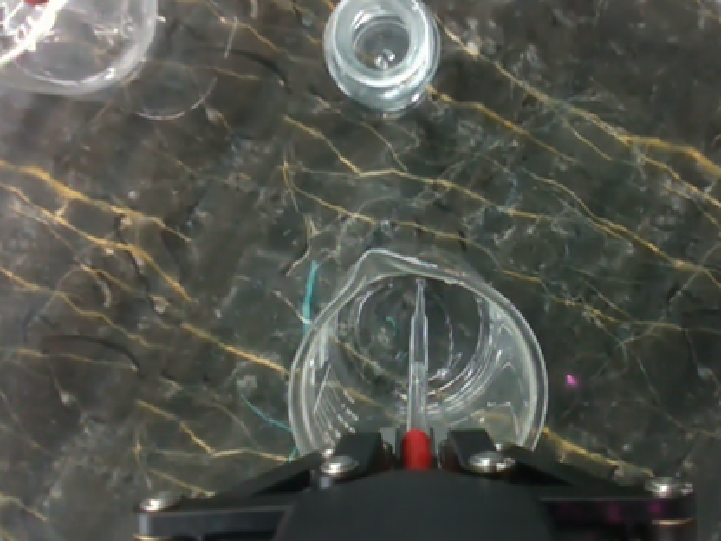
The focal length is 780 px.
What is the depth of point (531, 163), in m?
0.362
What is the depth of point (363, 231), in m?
0.362
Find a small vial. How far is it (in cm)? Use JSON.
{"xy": [382, 45], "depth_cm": 34.4}
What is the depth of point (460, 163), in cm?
36.1
